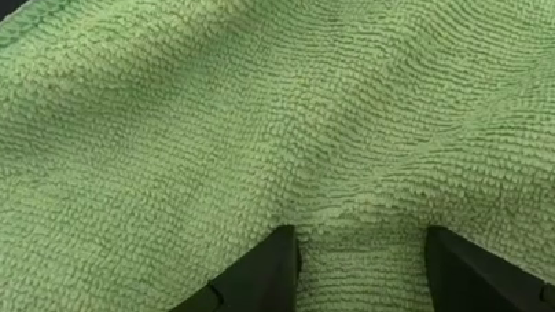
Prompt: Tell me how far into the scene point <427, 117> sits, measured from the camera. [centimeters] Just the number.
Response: 11.1

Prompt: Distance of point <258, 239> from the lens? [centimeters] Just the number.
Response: 10.7

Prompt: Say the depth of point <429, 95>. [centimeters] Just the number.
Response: 11.2

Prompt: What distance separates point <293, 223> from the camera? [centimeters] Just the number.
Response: 10.7

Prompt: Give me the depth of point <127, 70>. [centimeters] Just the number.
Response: 11.4

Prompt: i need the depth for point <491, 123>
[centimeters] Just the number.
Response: 10.3

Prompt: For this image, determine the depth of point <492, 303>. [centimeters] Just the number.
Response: 7.0

